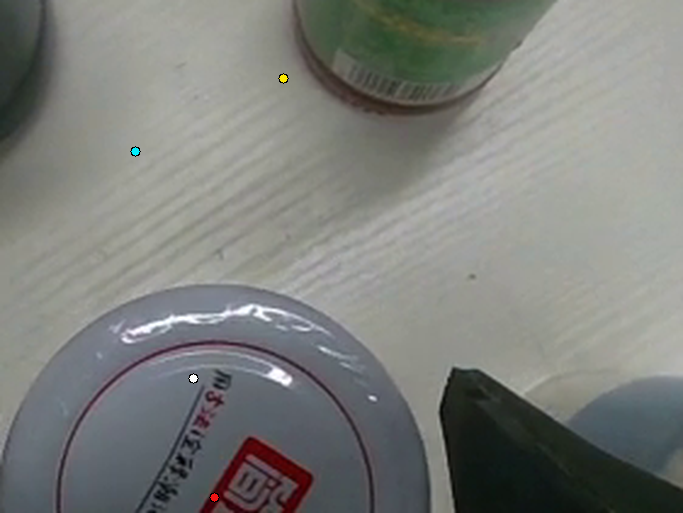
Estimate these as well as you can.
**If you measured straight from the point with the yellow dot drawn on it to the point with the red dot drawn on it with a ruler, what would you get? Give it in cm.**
I get 13.4 cm.

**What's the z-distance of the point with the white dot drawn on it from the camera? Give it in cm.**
About 12.7 cm from the camera.

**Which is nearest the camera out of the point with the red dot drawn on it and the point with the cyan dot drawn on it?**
Closer: the point with the red dot drawn on it

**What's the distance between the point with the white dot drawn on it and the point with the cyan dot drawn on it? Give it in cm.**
It comes to 11.5 cm.

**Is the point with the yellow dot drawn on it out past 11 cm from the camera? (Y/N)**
Y

